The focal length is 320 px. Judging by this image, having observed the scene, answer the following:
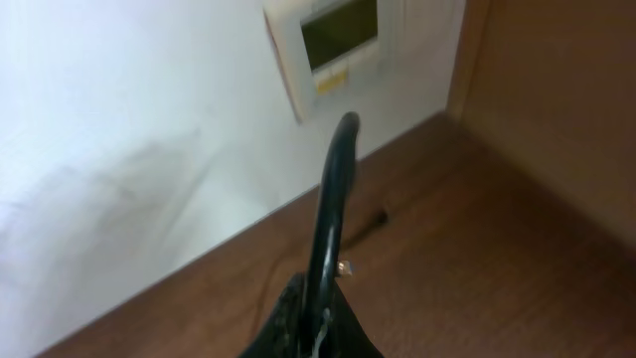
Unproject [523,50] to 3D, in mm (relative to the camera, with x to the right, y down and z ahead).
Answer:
(231, -142, 356)

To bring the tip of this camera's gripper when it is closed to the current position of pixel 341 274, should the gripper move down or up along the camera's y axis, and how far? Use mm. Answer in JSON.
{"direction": "down", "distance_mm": 74}

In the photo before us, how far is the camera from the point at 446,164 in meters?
0.452

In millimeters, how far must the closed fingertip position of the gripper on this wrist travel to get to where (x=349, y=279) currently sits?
303

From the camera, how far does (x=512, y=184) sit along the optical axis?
0.418 meters

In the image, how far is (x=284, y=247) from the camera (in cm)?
42.1

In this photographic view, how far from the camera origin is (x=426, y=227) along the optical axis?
404 millimetres

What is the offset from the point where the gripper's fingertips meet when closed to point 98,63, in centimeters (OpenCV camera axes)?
(-15.4, -11.7, 13.3)

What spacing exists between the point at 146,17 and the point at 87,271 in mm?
286

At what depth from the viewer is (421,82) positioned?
0.429 meters

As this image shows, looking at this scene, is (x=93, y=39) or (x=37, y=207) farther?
(x=37, y=207)

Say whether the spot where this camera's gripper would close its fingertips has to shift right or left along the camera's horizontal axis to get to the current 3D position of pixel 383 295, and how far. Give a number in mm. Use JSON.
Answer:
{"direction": "right", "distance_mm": 77}

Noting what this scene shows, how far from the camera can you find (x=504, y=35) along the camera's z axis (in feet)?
1.197

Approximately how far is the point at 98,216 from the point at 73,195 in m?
0.035

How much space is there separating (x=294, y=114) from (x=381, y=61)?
0.369 feet

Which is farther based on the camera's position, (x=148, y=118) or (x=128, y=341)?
(x=128, y=341)

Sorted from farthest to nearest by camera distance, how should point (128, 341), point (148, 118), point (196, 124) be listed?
1. point (128, 341)
2. point (196, 124)
3. point (148, 118)

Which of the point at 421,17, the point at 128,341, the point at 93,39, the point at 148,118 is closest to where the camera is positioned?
the point at 93,39

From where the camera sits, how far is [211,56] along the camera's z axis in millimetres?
264

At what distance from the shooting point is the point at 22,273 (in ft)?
1.026

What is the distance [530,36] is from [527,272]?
10.09 inches

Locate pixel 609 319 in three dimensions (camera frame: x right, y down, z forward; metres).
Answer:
(0.290, 0.140, 0.316)

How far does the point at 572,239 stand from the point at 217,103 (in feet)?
1.360

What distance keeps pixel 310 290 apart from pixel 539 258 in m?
0.382

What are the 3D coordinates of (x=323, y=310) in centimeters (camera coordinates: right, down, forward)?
(0.2, 3.0, 7.2)

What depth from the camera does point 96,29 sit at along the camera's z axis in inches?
8.47

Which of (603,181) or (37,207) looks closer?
(37,207)
